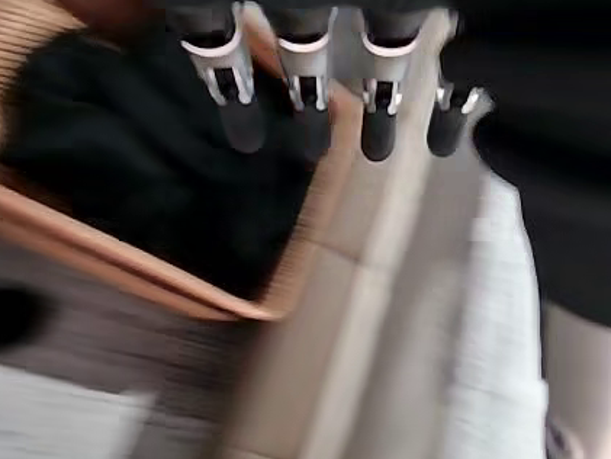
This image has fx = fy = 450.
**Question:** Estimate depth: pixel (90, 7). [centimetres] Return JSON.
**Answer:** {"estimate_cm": 56.3}

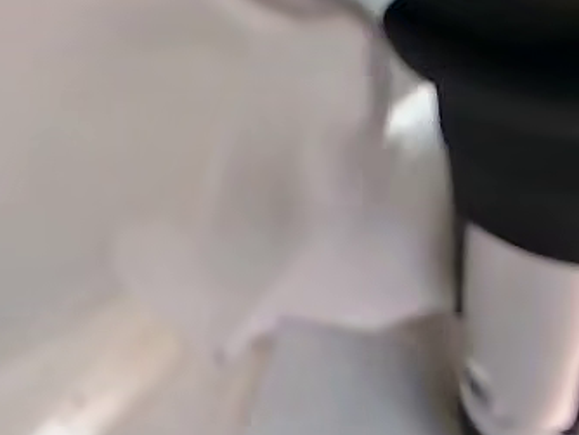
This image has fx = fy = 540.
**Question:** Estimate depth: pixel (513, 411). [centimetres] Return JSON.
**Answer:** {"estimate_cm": 15.9}

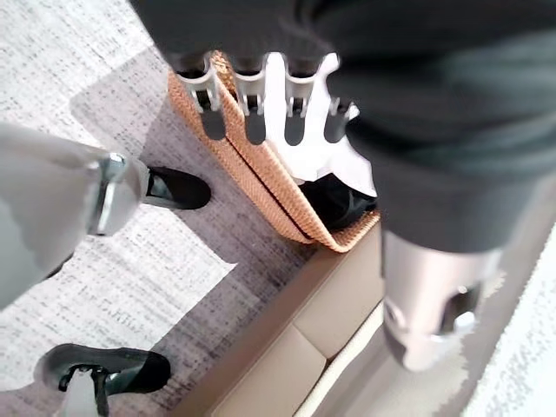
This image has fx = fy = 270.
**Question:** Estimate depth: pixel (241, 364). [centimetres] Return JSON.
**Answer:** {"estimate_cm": 37.7}

